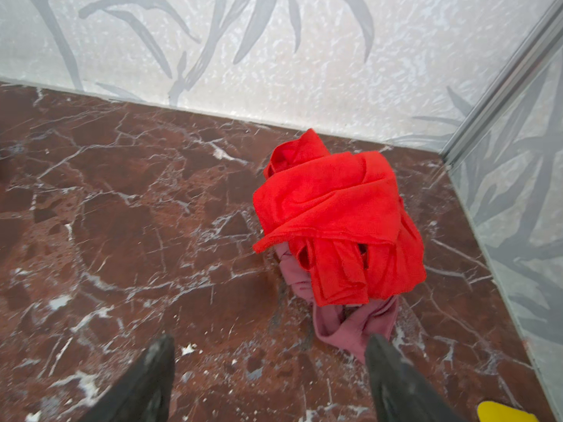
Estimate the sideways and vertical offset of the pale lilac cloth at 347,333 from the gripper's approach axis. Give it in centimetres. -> 8.8cm right; 16.0cm down
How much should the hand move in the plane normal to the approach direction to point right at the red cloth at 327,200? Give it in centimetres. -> 7.1cm right; 4.8cm down
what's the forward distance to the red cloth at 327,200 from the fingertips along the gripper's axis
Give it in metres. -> 0.198m
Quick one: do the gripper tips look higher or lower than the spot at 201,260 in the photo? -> lower
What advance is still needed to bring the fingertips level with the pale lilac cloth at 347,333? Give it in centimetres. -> 12.4cm
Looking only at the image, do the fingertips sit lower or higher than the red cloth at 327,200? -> lower
